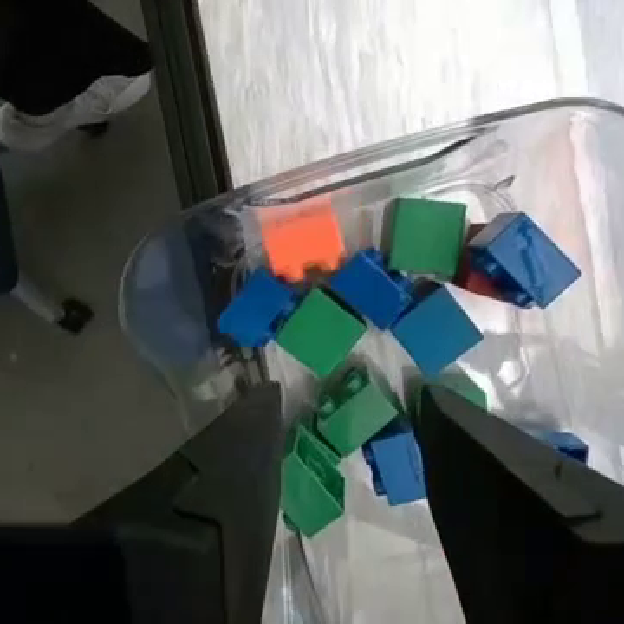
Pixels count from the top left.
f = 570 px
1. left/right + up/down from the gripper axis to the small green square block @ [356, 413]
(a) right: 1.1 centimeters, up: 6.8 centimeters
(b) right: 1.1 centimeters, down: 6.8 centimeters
(b) right: 1.1 centimeters, down: 6.8 centimeters
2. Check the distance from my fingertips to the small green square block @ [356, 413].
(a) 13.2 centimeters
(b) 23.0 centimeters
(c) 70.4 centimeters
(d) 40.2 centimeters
(a) 13.2 centimeters
